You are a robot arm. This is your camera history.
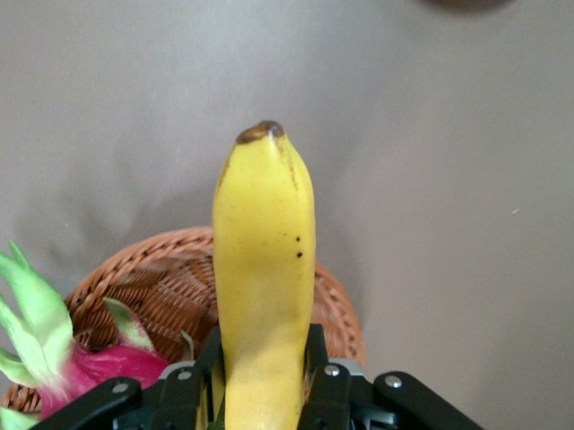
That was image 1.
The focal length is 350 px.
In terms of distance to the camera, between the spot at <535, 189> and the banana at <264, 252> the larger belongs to the spot at <535, 189>.
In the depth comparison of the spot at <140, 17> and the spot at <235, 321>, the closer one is the spot at <235, 321>.
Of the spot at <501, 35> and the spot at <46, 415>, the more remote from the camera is the spot at <501, 35>.
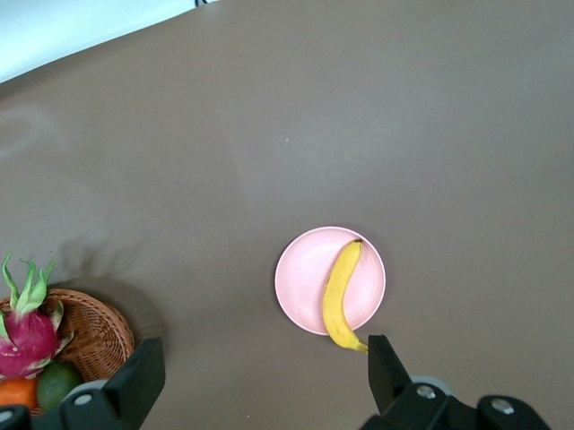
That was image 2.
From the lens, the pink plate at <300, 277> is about 63 cm away.
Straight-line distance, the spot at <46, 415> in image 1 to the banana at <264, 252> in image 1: 20 cm.
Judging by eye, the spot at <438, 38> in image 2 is 61 cm from the camera.
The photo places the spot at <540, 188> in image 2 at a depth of 63 cm.
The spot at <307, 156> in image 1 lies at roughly 32 cm from the camera.
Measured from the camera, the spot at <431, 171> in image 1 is 34 cm away.
